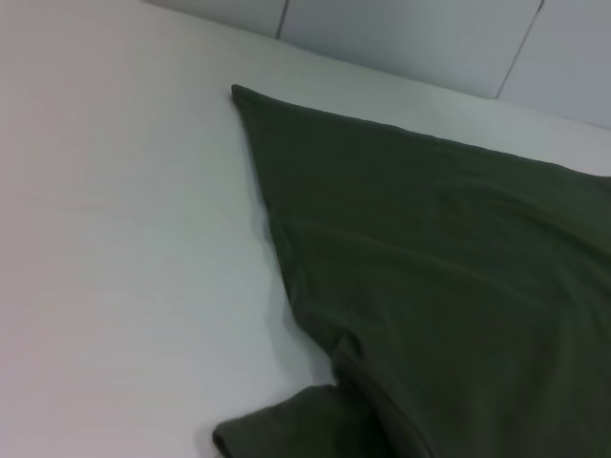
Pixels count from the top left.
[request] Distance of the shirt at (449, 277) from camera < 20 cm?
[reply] No
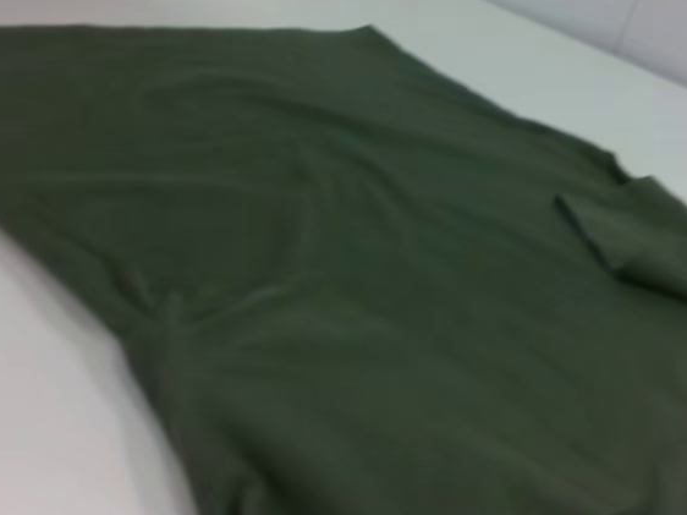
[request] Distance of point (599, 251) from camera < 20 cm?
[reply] No
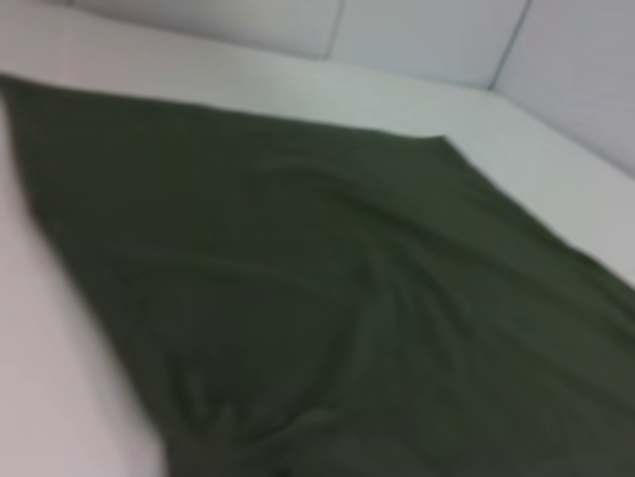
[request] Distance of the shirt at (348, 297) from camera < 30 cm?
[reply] No
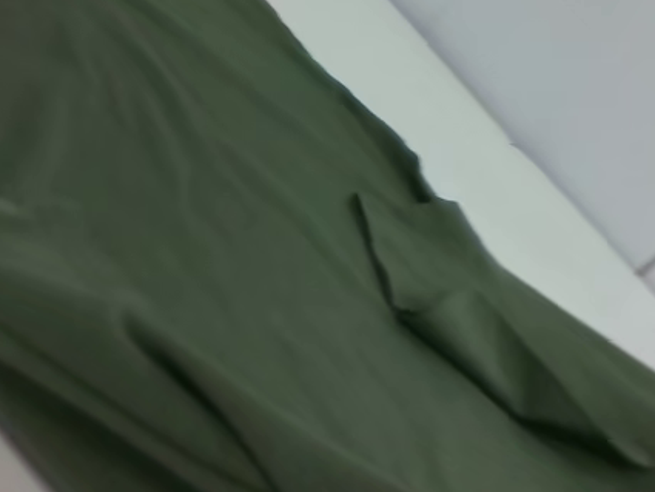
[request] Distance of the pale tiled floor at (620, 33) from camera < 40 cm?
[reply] No
